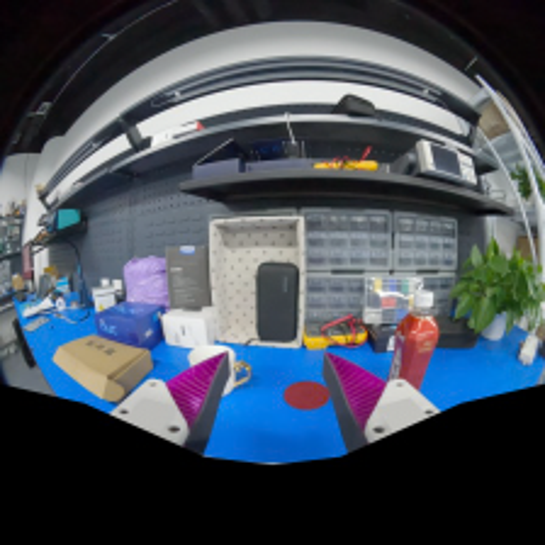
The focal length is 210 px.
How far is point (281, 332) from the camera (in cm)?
56.1
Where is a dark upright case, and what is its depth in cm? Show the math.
Pixel: (276, 302)
Edges: (277, 263), (277, 339)
Size in the image = 339 - 263 = 76 px
True size: about 20.7 cm
Distance from the camera = focal length * true size / size in the image = 210 * 20.7 / 76 = 57.2 cm
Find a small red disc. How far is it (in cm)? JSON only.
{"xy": [305, 392], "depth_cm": 36.0}
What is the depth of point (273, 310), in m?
0.554
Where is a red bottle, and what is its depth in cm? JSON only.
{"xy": [417, 344], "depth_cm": 21.3}
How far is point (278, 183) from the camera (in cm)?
54.2
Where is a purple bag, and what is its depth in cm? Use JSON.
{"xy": [147, 281], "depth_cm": 62.4}
